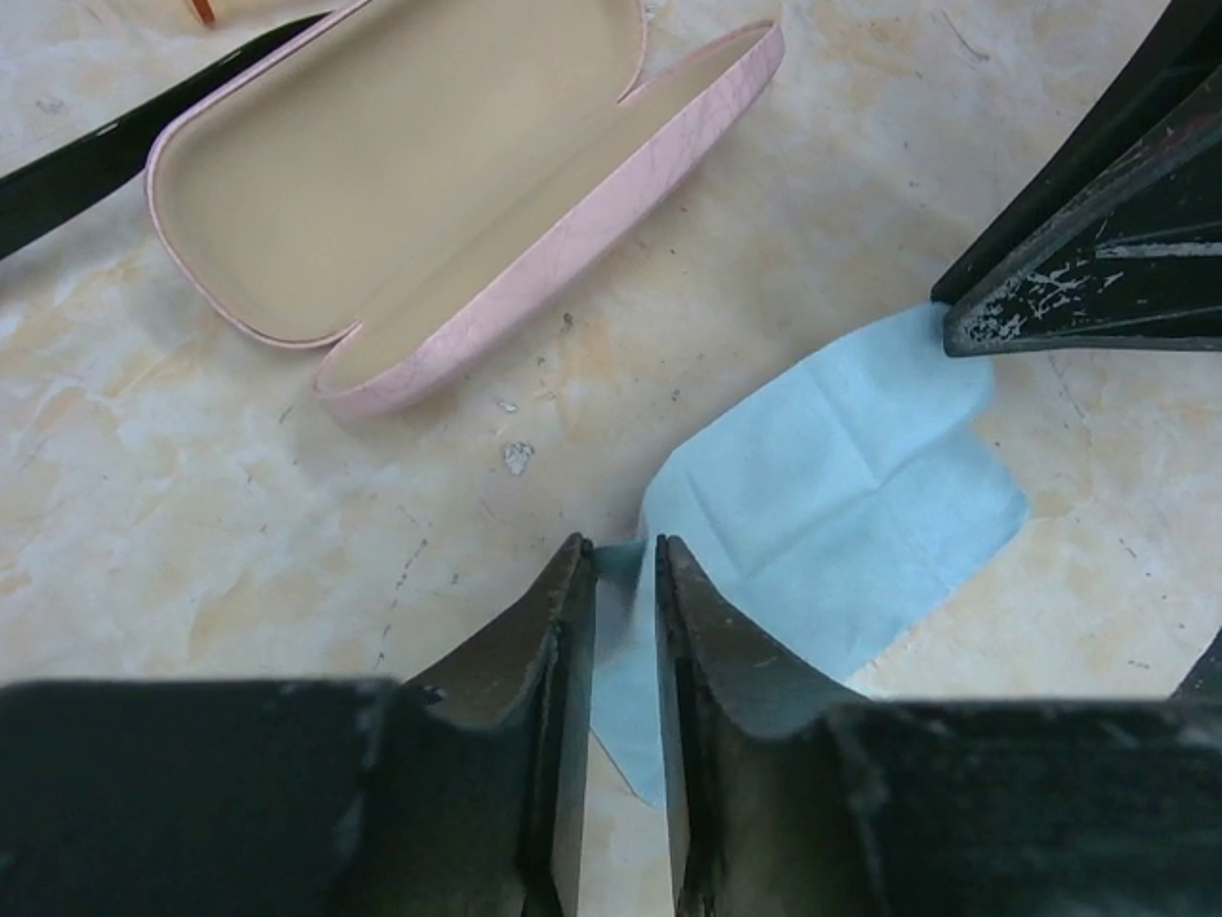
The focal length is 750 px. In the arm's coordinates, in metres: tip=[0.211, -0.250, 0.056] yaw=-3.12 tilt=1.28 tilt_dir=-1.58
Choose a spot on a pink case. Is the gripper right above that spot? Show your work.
Pink case: pixel (396, 186)
Where the gripper would land: (611, 594)
Offset right in the image ≈ -0.063 m
Offset up in the image ≈ 0.111 m
Image right, in the arm's axes = (cos(yaw), sin(yaw)) = (cos(-3.12), sin(-3.12)) = (-1.000, -0.022)
Image up, in the arm's axes = (-sin(yaw), cos(yaw)) = (0.022, -1.000)
Move = offset right × image right + offset up × image up = -0.063 × (-1.000, -0.022) + 0.111 × (0.022, -1.000) = (0.065, -0.110) m
Target = tip + move = (0.211, -0.250) + (0.065, -0.110) = (0.276, -0.360) m
Distance to move = √(0.065² + (-0.110)²) = 0.128 m
Lined up (within 0.02 m)? 0.128 ≥ 0.02, so no
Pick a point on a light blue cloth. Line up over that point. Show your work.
Light blue cloth: pixel (837, 501)
Where the gripper would land: (611, 594)
Offset right in the image ≈ 0.060 m
Offset up in the image ≈ 0.027 m
Image right, in the arm's axes = (cos(yaw), sin(yaw)) = (cos(-3.12), sin(-3.12)) = (-1.000, -0.022)
Image up, in the arm's axes = (-sin(yaw), cos(yaw)) = (0.022, -1.000)
Move = offset right × image right + offset up × image up = 0.060 × (-1.000, -0.022) + 0.027 × (0.022, -1.000) = (-0.059, -0.028) m
Target = tip + move = (0.211, -0.250) + (-0.059, -0.028) = (0.152, -0.278) m
Distance to move = √((-0.059)² + (-0.028)²) = 0.065 m
Lined up before moving (within 0.02 m)? 0.065 ≥ 0.02, so no
